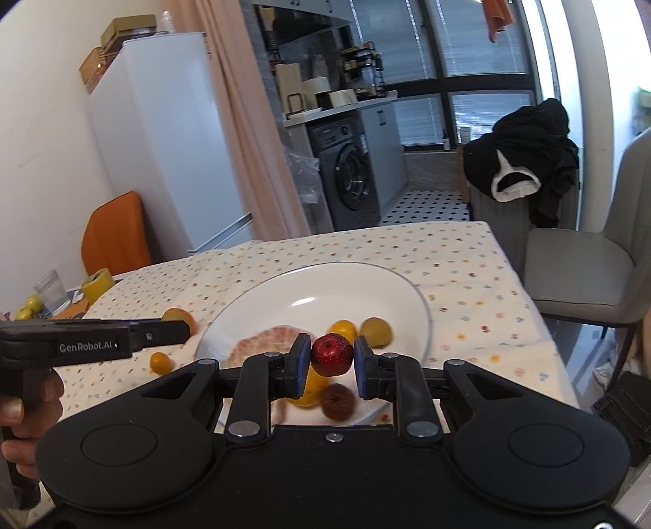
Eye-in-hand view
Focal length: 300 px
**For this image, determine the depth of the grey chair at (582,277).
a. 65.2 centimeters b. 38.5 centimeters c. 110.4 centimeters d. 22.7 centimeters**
a

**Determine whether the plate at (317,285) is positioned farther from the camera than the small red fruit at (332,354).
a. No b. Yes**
b

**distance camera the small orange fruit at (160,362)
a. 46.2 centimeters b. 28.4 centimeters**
b

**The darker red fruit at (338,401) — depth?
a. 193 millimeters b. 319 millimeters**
a

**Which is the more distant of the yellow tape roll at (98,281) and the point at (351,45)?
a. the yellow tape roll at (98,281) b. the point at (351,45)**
b

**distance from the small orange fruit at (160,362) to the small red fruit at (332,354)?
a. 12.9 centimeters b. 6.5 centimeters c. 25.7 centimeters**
c

